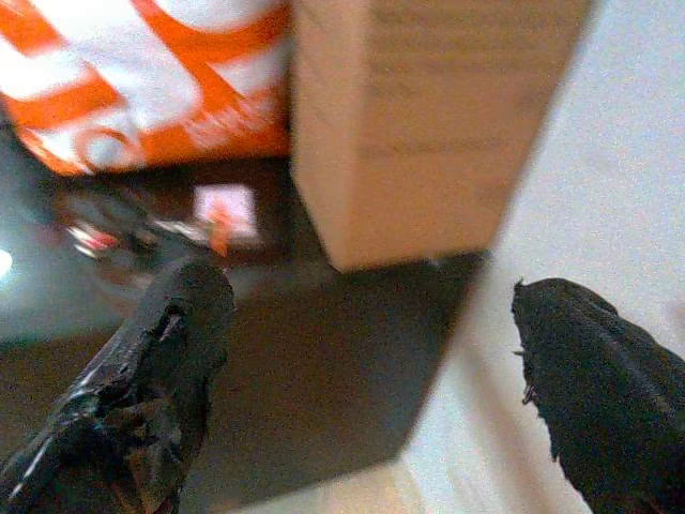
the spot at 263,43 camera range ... 41.5 cm
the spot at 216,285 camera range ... 9.1 cm
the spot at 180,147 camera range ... 44.7 cm
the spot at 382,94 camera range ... 25.9 cm
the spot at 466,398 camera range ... 54.0 cm
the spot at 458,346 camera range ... 52.4 cm
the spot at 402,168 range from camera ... 30.3 cm
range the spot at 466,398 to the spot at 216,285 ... 51.6 cm
